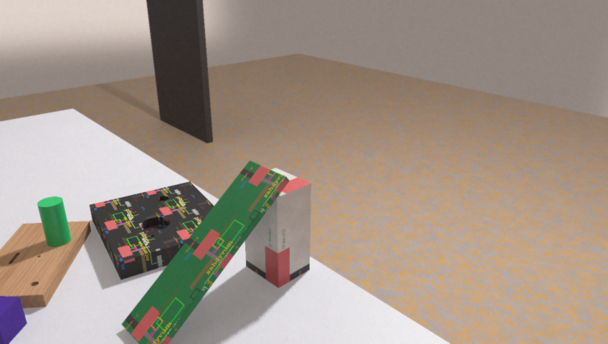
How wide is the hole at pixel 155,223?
4.0 cm
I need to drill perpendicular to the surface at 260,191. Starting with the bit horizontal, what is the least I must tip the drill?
53 degrees
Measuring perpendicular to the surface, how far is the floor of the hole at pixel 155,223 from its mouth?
1.4 cm
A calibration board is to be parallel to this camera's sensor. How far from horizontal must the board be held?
66 degrees
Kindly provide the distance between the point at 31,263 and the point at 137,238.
13.1 cm
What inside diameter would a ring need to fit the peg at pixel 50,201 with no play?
3.1 cm
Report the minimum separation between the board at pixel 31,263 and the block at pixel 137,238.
0.8 cm
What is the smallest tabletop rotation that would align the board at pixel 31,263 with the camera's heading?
6 degrees
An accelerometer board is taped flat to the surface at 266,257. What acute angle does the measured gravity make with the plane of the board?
0 degrees
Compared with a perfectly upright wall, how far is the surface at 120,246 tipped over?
90 degrees
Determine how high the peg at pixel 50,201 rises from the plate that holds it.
6.2 cm
